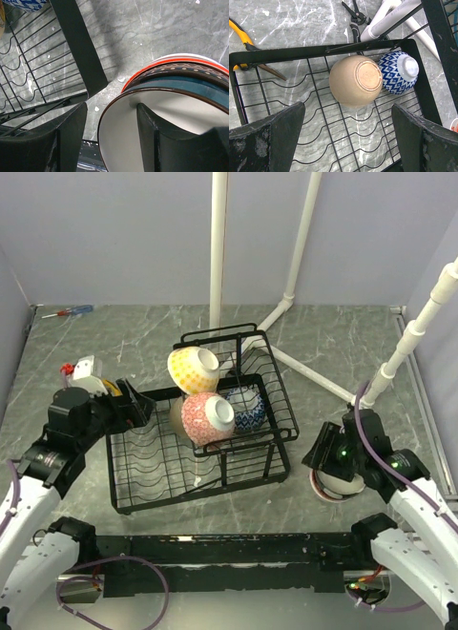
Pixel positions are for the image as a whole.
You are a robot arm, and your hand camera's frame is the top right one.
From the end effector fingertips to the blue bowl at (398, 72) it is 0.241 m.
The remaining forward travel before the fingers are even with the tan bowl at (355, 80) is 0.104 m.
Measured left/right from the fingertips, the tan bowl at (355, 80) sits 0.009 m right.
